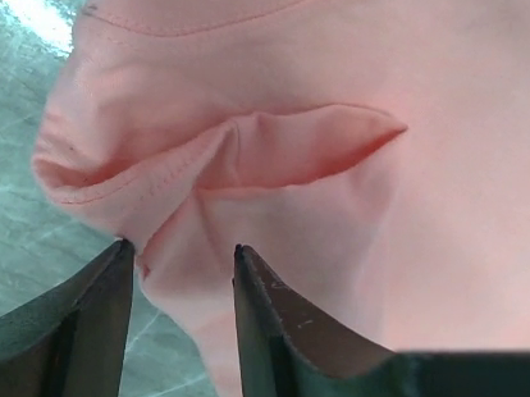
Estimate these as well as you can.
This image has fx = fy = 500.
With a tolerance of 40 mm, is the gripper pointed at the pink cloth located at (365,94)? No
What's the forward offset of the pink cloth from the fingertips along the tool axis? It's 48 mm.
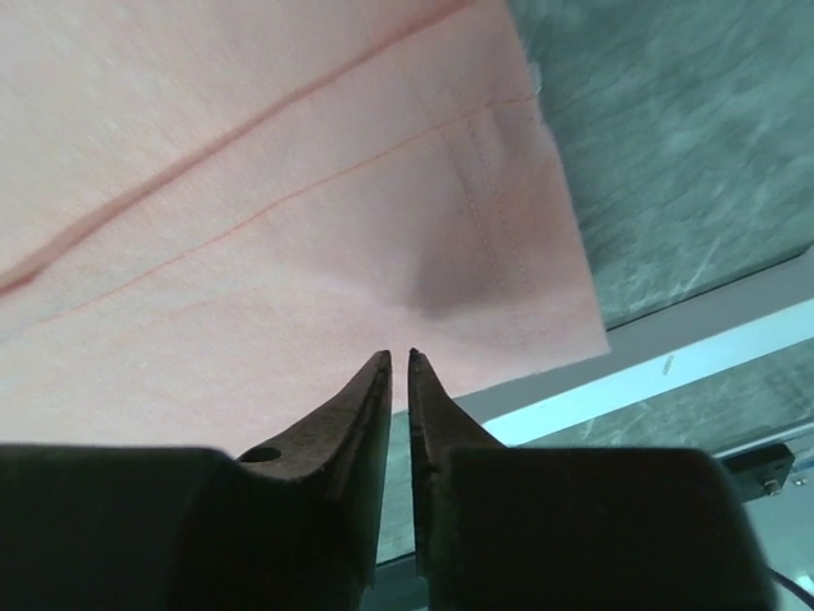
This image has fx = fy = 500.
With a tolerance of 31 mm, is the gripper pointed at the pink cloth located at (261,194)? No
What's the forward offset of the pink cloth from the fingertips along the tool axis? It's 24 mm.
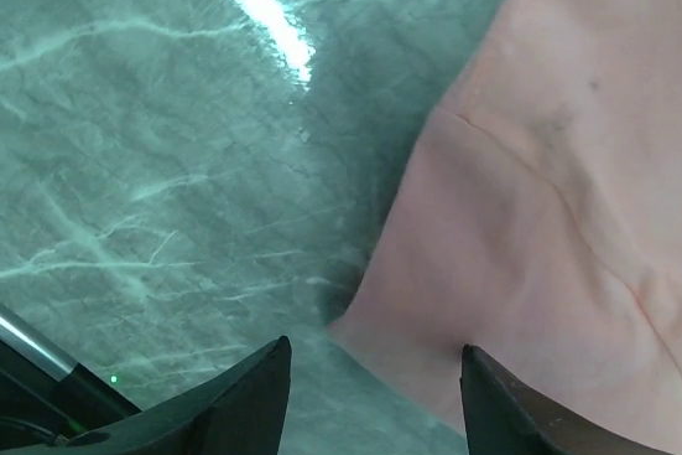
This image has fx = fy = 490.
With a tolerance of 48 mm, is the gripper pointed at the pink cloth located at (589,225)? No
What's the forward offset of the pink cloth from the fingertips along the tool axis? It's 32 mm.
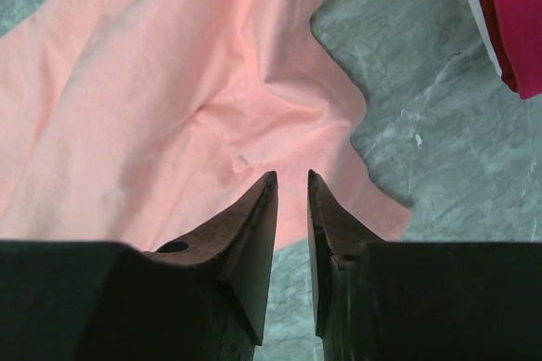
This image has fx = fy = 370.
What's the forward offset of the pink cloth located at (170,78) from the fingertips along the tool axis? It's 79 mm.
